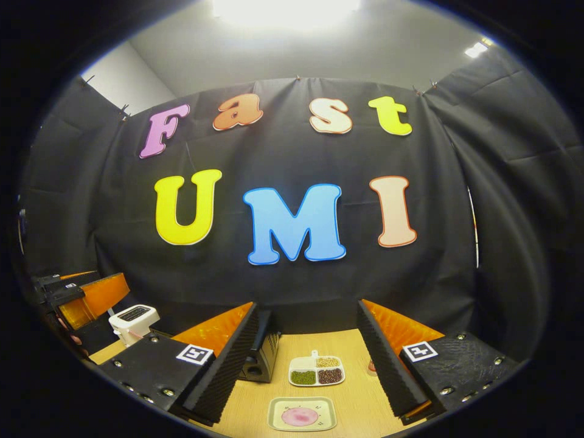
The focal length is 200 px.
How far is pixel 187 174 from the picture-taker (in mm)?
704

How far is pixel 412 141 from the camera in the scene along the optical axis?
31.13 inches

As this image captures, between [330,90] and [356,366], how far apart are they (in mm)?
1368

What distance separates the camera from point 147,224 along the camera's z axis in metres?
0.63

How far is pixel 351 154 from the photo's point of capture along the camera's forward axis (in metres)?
0.76

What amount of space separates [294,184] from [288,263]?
33.1 centimetres

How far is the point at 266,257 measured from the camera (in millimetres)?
677

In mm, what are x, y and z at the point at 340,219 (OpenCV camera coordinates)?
(182, 3, 711)

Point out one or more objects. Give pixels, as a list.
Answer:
- rounded tray (302, 414)

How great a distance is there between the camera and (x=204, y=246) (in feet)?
2.27

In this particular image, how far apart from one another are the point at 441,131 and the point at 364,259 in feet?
3.25

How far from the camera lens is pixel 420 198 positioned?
73.4cm

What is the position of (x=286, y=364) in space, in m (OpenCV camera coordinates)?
(-0.027, 0.486, 0.424)

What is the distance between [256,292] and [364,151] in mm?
793

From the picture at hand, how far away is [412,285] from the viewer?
677mm
